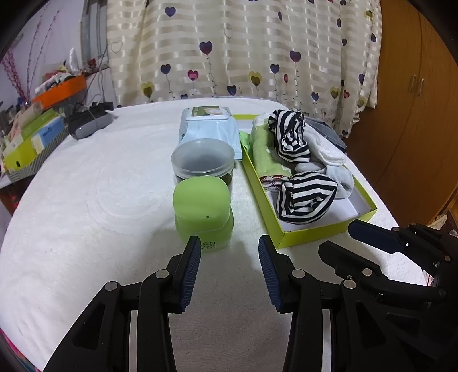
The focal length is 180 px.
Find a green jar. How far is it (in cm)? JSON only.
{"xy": [202, 206], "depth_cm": 13.6}
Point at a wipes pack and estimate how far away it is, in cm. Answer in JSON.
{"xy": [208, 126], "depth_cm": 23.1}
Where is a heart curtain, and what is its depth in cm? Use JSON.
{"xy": [243, 49], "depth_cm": 55.7}
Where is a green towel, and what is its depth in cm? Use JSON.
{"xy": [268, 154], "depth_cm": 21.6}
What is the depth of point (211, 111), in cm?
26.0
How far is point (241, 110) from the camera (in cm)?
45.8
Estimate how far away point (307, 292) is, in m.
0.063
